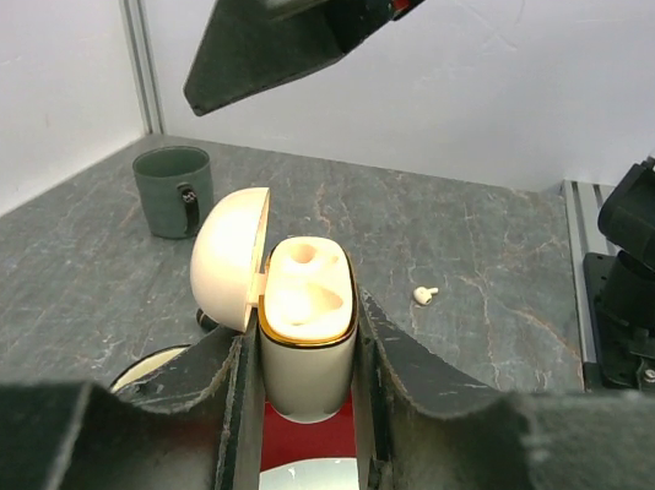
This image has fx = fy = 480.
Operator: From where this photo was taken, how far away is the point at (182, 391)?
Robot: 2.9 in
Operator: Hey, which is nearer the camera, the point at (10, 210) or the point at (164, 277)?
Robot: the point at (164, 277)
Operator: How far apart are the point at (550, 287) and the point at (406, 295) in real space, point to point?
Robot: 6.2 in
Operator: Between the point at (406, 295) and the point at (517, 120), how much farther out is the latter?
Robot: 7.7 in
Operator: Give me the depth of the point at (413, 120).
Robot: 29.1 in
